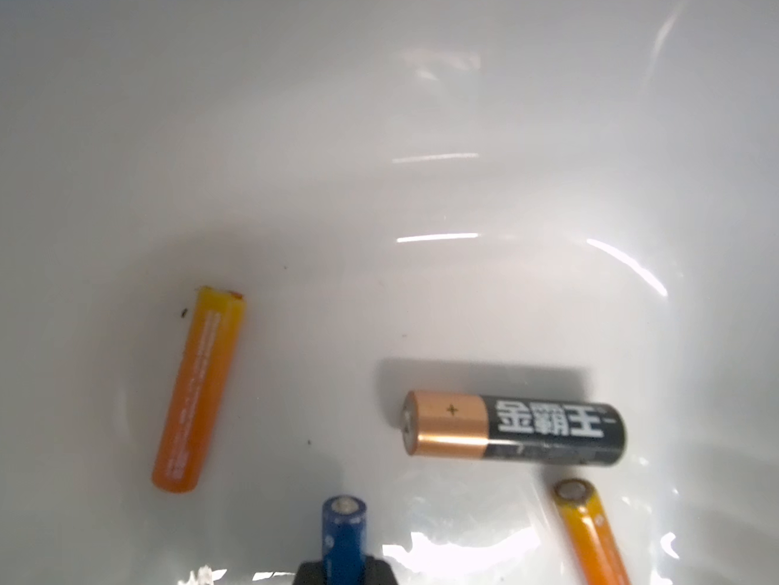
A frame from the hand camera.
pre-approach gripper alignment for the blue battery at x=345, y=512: right 0 millimetres; up 16 millimetres
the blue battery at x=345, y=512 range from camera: 88 millimetres
